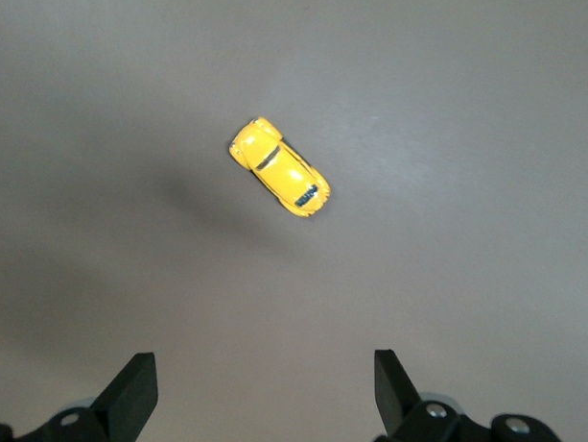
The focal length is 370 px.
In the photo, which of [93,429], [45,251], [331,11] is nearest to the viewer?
[93,429]

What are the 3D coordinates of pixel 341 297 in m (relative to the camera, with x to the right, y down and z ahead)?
(0.049, 0.080, 0.392)

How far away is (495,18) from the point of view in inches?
13.54

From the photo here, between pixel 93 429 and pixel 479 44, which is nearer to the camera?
pixel 93 429

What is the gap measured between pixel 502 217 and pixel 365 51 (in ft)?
0.710

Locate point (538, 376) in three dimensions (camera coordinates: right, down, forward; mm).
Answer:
(274, 174, 414)

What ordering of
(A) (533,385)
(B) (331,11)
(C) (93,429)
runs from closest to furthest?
(C) (93,429)
(B) (331,11)
(A) (533,385)

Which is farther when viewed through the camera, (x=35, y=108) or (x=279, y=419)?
(x=279, y=419)

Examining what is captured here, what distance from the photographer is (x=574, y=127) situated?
0.364 metres

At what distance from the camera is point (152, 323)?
1.289 ft

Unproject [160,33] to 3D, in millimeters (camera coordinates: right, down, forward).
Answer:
(-124, -174, 340)

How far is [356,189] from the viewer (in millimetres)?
372

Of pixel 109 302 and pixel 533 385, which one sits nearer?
pixel 109 302

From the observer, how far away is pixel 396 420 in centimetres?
11.8

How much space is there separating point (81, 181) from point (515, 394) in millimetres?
521

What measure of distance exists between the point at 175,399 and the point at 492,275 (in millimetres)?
371

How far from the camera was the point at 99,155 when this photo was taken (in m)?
0.359

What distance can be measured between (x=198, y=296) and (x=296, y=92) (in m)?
0.229

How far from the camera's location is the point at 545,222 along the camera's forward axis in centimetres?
38.2

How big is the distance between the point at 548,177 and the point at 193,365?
0.420 metres

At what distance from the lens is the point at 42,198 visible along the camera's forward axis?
36.6 centimetres

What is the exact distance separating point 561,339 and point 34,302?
570 mm

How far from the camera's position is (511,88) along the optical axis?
356mm
